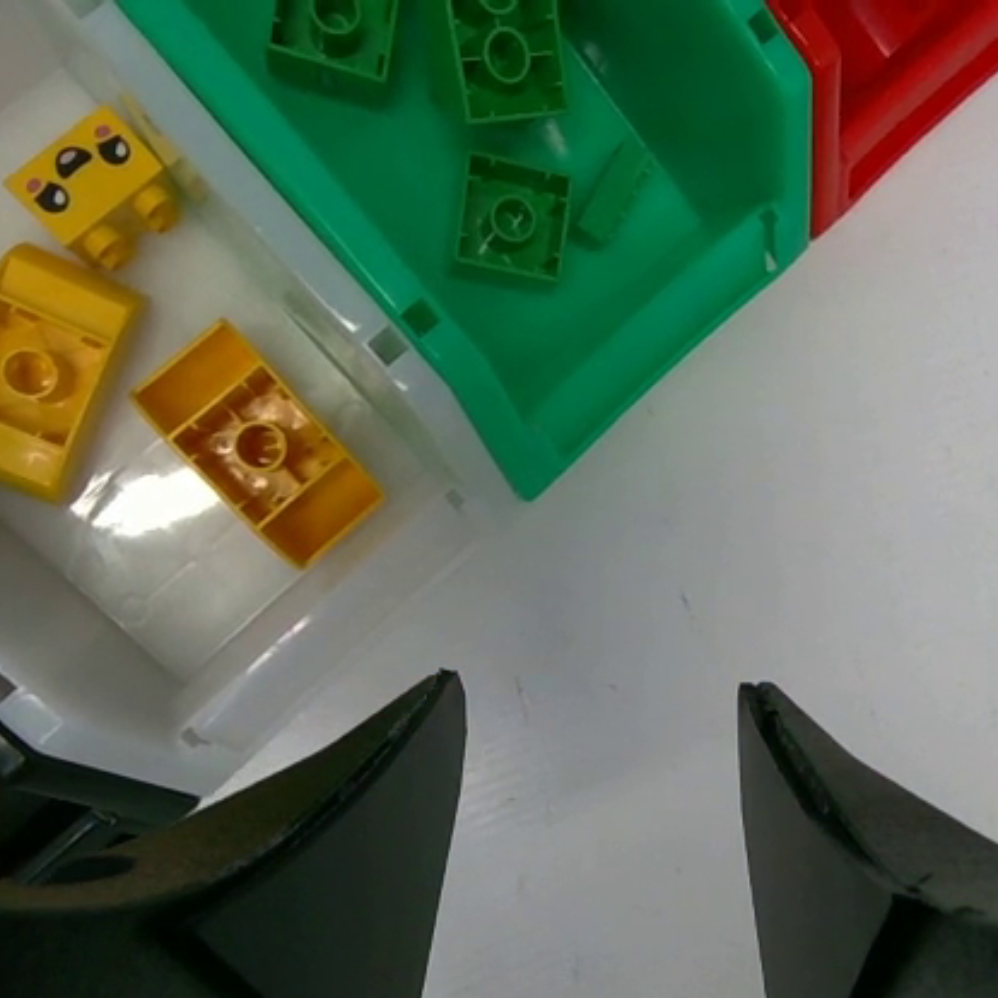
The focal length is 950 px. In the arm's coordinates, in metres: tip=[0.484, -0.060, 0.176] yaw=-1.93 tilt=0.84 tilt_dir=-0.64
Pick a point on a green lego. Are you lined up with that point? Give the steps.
Green lego: pixel (331, 47)
Going straight down, the gripper lands at: (472, 595)
Gap right in the image: about -0.041 m
Gap up in the image: about 0.152 m
Image right, in the arm's axes = (cos(yaw), sin(yaw)) = (cos(-1.93), sin(-1.93)) = (-0.352, -0.936)
Image up, in the arm's axes = (-sin(yaw), cos(yaw)) = (0.936, -0.352)
Move = gap right * image right + gap up * image up = -0.041 * (-0.352, -0.936) + 0.152 * (0.936, -0.352) = (0.157, -0.015) m
Target = tip + move = (0.484, -0.060) + (0.157, -0.015) = (0.641, -0.075) m
Distance to move = sqrt(0.157^2 + (-0.015)^2) = 0.158 m
Lined up (within 0.02 m)? 0.158 >= 0.02, so no
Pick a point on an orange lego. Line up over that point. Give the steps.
Orange lego: pixel (218, 403)
Going straight down, the gripper lands at: (472, 595)
Gap right in the image: about -0.069 m
Gap up in the image: about 0.054 m
Image right, in the arm's axes = (cos(yaw), sin(yaw)) = (cos(-1.93), sin(-1.93)) = (-0.352, -0.936)
Image up, in the arm's axes = (-sin(yaw), cos(yaw)) = (0.936, -0.352)
Move = gap right * image right + gap up * image up = -0.069 * (-0.352, -0.936) + 0.054 * (0.936, -0.352) = (0.075, 0.046) m
Target = tip + move = (0.484, -0.060) + (0.075, 0.046) = (0.559, -0.014) m
Distance to move = sqrt(0.075^2 + 0.046^2) = 0.088 m
Lined up before the move (within 0.02 m)? 0.088 >= 0.02, so no
